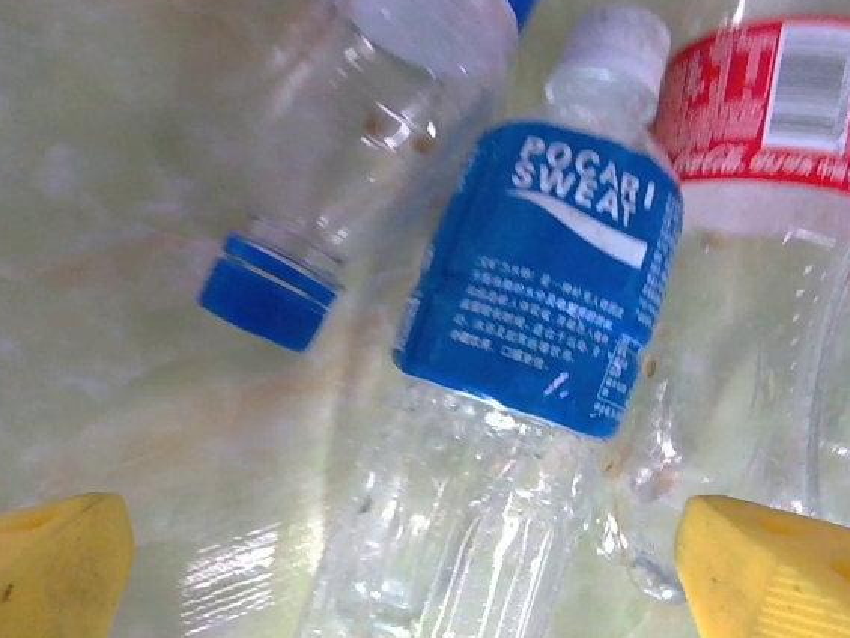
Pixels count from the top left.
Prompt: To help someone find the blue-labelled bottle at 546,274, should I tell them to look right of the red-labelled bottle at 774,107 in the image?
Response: no

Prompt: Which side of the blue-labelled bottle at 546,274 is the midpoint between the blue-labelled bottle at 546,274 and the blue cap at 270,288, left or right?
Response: left

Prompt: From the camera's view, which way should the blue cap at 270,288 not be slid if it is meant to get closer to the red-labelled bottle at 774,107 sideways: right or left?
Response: left

